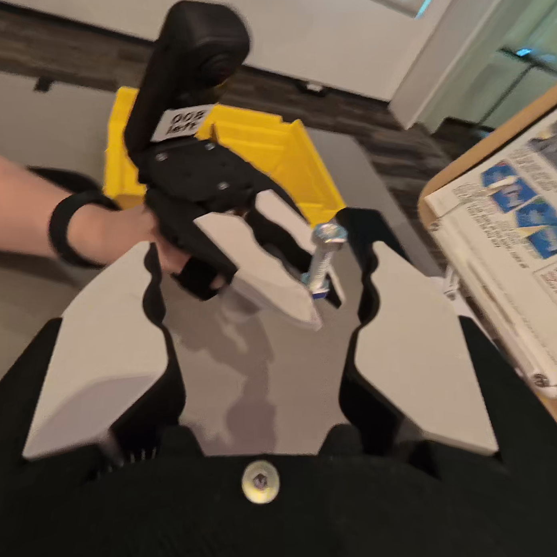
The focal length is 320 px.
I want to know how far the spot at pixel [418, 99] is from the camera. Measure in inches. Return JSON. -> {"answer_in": 118.2}
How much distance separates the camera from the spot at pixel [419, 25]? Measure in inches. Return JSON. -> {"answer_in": 107.2}
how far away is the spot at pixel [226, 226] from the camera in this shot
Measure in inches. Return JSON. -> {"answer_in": 7.3}
